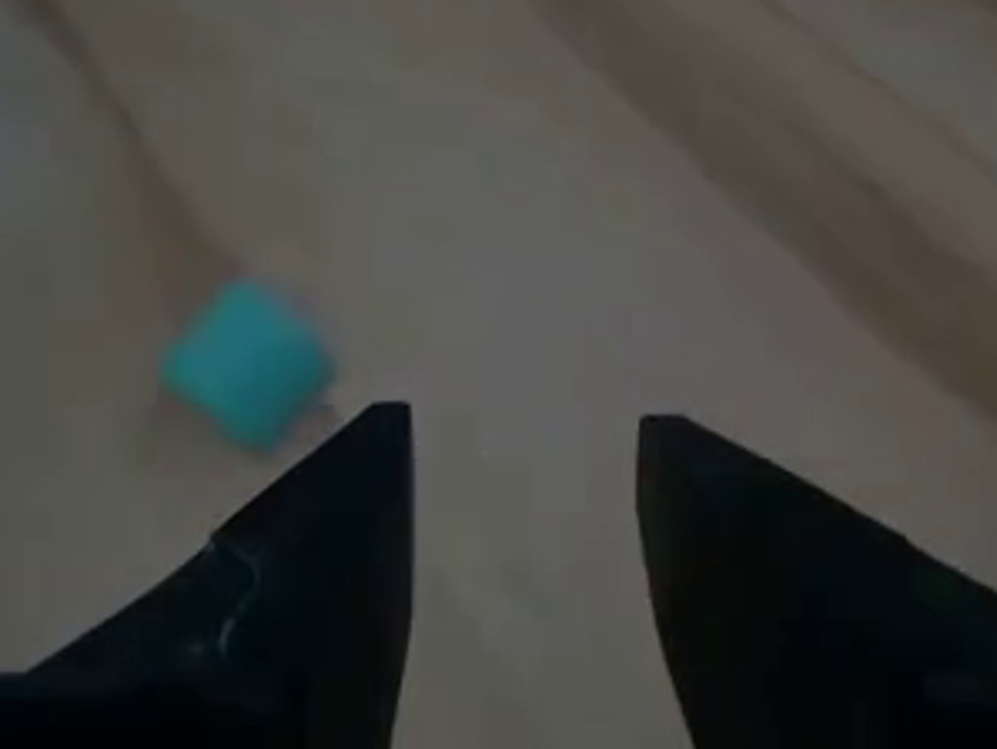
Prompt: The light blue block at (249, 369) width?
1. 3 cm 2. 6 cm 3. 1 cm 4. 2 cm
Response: 1

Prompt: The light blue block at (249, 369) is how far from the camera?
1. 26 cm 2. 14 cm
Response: 1

